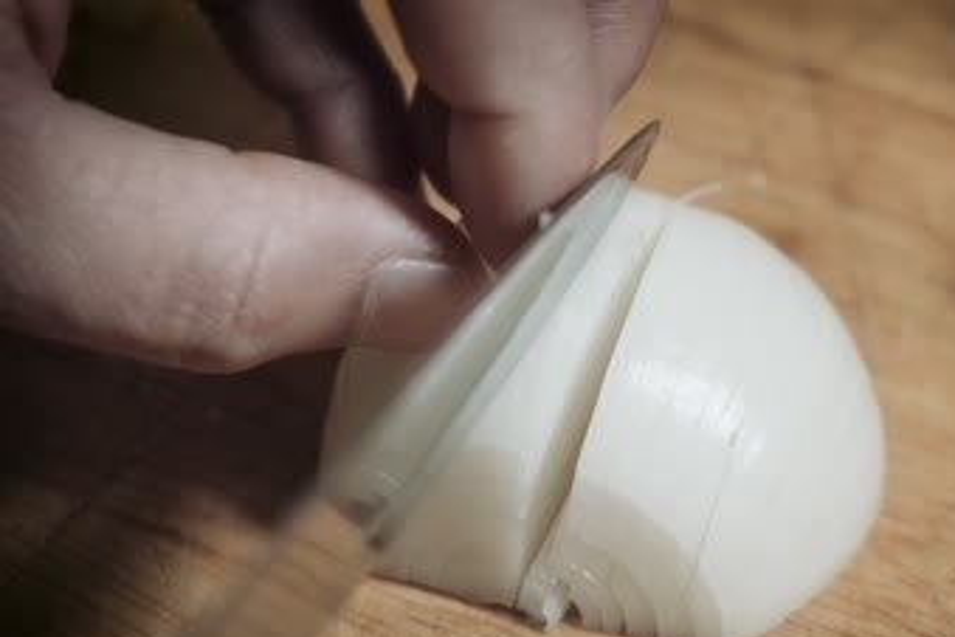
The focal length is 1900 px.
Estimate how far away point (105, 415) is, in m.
0.286
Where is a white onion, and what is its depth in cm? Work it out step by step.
Location: (654, 443)
Endpoints: (390, 556), (863, 365)
Size in pixels = √((863 − 390)² + (556 − 365)²) = 510 px
Physical size ≈ 7.0 cm
Distance from the camera = focal length × physical size ÷ size in pixels = 1900 × 7.0 ÷ 510 = 26.1 cm
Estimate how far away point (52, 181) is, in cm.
22.5
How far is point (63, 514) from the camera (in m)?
0.276
